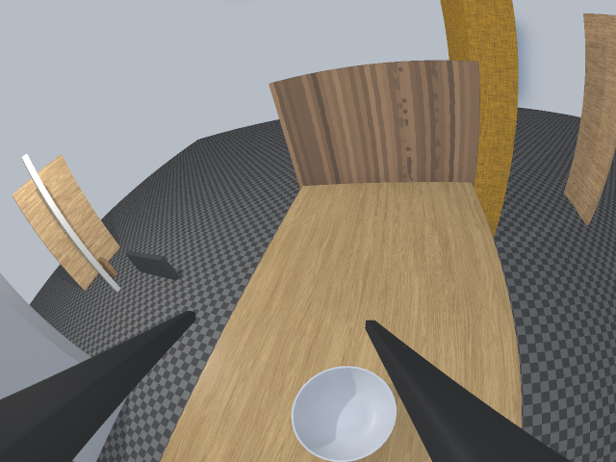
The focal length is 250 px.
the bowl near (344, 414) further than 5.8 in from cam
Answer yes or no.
yes
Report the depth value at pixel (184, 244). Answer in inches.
78.0 in
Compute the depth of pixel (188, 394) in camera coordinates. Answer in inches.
38.0 in
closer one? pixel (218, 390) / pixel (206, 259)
pixel (218, 390)
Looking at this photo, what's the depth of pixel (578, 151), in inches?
39.8 in
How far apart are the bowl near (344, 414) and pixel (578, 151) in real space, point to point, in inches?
87.6 in
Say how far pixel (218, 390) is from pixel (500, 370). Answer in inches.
19.2 in
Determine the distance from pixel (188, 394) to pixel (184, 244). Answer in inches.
51.6 in
